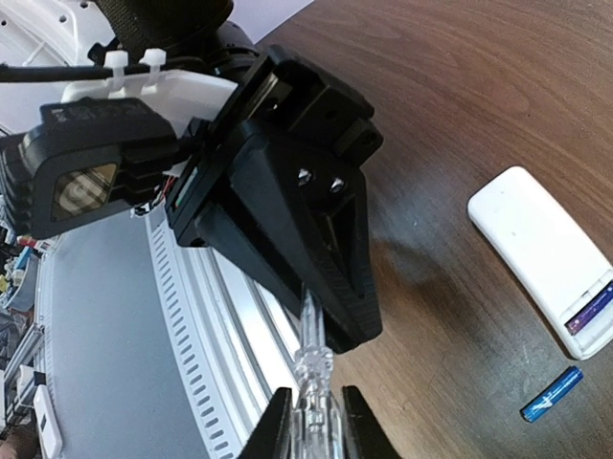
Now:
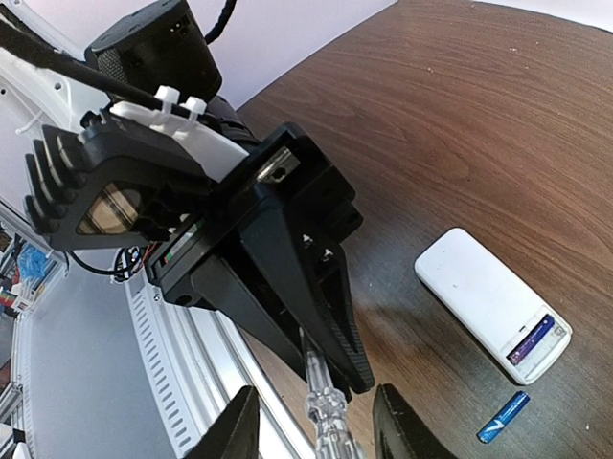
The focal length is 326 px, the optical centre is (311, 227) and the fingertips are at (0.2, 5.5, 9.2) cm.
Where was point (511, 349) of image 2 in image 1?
[571, 316]
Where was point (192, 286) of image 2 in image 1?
[197, 233]
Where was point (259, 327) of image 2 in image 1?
[258, 272]
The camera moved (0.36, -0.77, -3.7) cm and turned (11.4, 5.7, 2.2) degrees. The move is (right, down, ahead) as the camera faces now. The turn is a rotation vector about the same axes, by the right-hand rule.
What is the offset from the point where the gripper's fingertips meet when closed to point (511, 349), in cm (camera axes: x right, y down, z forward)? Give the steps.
In image 1: (571, 316)
Lens distortion: too large to triangulate
Depth by eye ≈ 18.2 cm
Right of the camera ≈ 13.7 cm
Down from the camera ≈ 8.3 cm
From the fingertips = (right, down, depth) − fingertips = (13.7, 8.3, 18.2) − (0.2, 5.5, 9.2) = (13.5, 2.8, 9.0) cm
Between the fingers? no
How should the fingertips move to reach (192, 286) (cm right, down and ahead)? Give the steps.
In image 1: (197, 233)
Lens distortion: too large to triangulate
Depth by eye ≈ 13.5 cm
Right of the camera ≈ -5.2 cm
Down from the camera ≈ 2.6 cm
From the fingertips = (right, down, depth) − fingertips = (-5.2, 2.6, 13.5) − (0.2, 5.5, 9.2) = (-5.4, -2.9, 4.3) cm
Between the fingers? no
